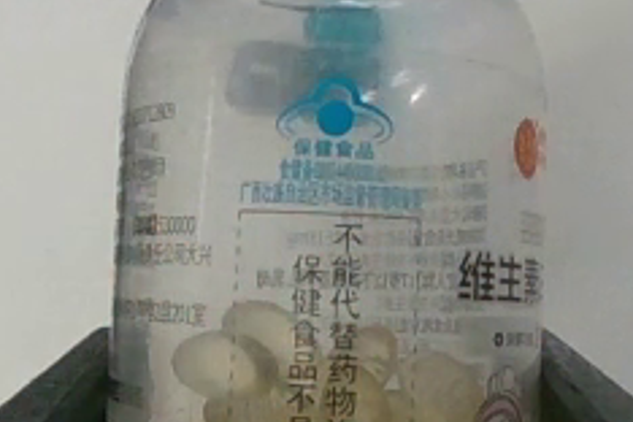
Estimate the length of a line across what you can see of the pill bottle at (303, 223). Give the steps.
Actual span ≈ 4.7 cm
Edges: (120, 215), (542, 234)
Apparent span = √((542 - 120)² + (234 - 215)²) = 422 px
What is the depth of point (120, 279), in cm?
11.9
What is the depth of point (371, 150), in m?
0.11
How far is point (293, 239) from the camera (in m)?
0.11
